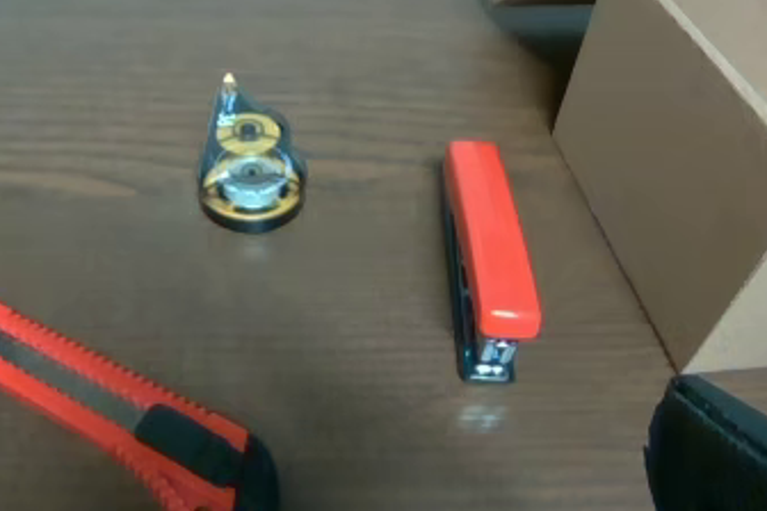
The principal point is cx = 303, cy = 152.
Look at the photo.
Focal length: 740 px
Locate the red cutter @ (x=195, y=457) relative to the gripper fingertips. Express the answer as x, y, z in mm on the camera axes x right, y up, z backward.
[-33, -59, -129]

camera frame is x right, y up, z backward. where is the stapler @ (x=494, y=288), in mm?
[60, -44, -239]

